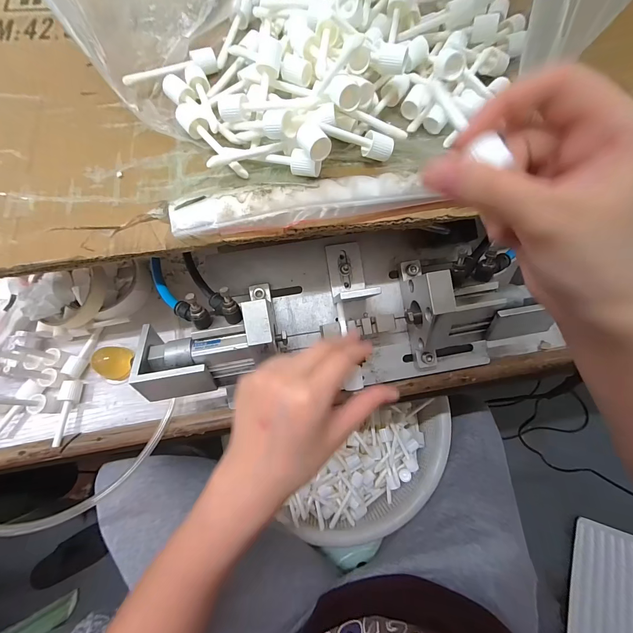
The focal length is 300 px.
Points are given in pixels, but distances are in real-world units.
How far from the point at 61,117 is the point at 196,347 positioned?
0.25 meters

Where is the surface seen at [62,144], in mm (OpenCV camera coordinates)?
(-224, -152, 264)

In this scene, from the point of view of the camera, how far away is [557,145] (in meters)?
0.14

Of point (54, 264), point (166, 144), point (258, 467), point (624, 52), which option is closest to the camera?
point (258, 467)

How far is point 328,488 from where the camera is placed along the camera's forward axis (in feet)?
1.48

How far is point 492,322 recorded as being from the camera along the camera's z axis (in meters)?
0.27

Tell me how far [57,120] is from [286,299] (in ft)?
0.86

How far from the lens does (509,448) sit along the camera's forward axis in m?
1.02

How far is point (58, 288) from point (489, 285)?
42.8cm

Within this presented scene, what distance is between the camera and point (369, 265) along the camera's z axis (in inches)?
12.44

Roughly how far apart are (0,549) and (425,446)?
55.19 inches

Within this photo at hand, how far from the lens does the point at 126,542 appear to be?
32.8 cm

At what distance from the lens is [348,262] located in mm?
310

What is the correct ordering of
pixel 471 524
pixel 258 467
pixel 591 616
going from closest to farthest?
1. pixel 258 467
2. pixel 471 524
3. pixel 591 616

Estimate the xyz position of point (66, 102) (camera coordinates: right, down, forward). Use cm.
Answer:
(-23.2, -19.9, 27.8)

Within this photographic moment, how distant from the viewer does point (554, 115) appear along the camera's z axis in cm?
13.1

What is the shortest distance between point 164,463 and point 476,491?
42.1cm

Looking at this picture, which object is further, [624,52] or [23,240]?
[624,52]

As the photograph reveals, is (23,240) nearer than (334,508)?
Yes

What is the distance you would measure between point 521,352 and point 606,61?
12.05 inches

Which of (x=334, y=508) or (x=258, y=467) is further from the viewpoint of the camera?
(x=334, y=508)

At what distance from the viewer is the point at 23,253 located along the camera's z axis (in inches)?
9.25

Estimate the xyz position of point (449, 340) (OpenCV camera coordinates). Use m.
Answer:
(0.124, 0.023, 0.279)
